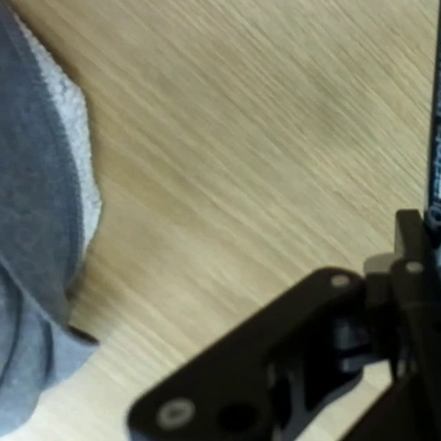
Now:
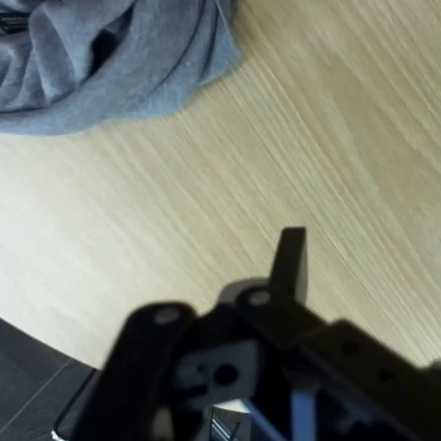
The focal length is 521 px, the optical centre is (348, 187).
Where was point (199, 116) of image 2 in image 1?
[63, 408]
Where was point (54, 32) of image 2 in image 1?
out of view
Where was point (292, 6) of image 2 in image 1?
[166, 249]
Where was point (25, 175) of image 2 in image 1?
out of view
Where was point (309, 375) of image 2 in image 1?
on the gripper
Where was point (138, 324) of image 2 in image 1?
on the gripper
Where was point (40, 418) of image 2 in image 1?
out of view
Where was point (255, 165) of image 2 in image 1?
out of view
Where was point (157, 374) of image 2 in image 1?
on the gripper
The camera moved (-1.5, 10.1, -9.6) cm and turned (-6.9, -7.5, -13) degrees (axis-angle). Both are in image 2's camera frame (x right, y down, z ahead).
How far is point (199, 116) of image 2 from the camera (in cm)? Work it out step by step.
Match in image 1: (63, 408)
Lens distortion: small
Without the rotation = (63, 408) rotated by (6.9, 7.5, 13) degrees = (123, 272)
Parallax in y = 272 - 116 = 156 px
Pixels from centre = 272 - 187 = 85 px
Depth = (focal length × move down - pixels from centre × move ahead) / parallax = (521 × 10.1 - 85 × (-9.6)) / 156 = (5262.1 - (-816)) / 156 = 6078.1 / 156 = 39.0 cm
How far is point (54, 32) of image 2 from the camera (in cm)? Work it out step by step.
Match in image 1: out of view, so can't triangulate
Estimated depth ≈ 29.7 cm
